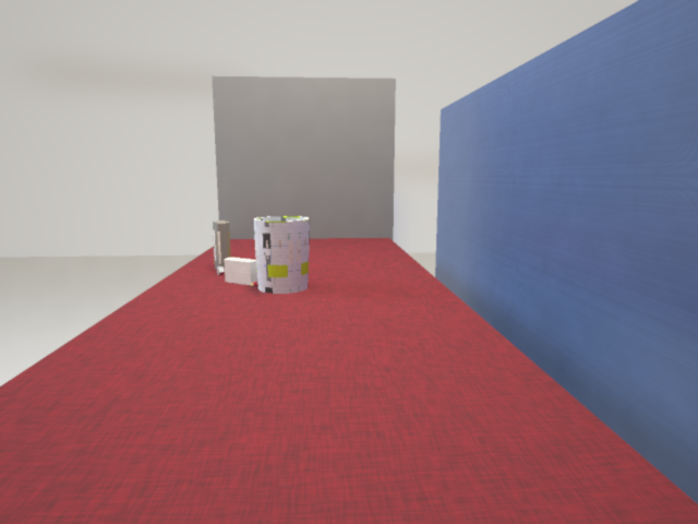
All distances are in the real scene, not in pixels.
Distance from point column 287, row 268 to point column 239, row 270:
11.8 centimetres
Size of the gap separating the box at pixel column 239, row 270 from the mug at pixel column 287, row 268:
1.6 centimetres
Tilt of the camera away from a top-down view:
80 degrees
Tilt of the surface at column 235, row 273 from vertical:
0 degrees
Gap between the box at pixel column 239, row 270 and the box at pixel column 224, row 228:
8.3 centimetres
